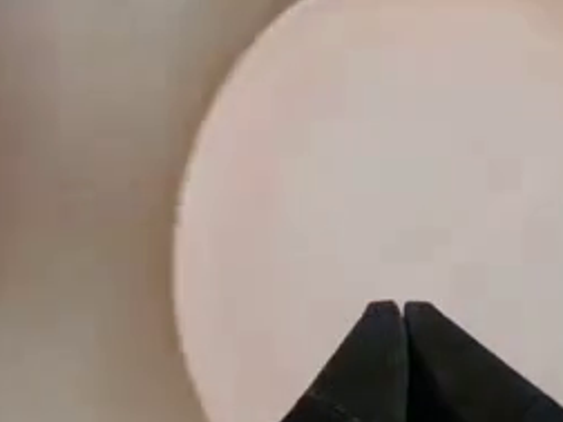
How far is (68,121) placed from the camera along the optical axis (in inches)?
7.99

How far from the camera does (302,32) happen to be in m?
0.22

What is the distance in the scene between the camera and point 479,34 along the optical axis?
0.765 feet

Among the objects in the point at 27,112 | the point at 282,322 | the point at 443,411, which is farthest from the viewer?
the point at 282,322

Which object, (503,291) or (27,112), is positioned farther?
(503,291)

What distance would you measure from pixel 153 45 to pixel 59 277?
0.229 feet

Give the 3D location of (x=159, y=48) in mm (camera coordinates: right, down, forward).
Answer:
(-34, -46, 207)

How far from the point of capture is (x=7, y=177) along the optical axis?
20.0cm

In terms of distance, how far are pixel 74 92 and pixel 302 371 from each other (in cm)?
10.7

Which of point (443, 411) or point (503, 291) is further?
point (503, 291)

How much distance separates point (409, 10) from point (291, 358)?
4.55 inches

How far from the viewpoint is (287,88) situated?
218mm

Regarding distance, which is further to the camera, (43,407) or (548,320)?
(548,320)

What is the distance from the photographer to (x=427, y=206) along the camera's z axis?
23.5 cm

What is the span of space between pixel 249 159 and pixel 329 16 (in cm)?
5.0

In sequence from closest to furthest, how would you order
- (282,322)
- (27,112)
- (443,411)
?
1. (443,411)
2. (27,112)
3. (282,322)

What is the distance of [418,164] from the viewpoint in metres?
0.23

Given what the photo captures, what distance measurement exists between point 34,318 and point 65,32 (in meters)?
0.08

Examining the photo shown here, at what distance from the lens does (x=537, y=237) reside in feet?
0.81

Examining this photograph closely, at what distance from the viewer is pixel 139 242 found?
0.21 metres

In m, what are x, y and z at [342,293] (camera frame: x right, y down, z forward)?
(0.020, 0.026, 0.230)

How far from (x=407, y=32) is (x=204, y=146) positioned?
0.07m

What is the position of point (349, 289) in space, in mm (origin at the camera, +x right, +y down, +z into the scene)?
(22, 25, 230)
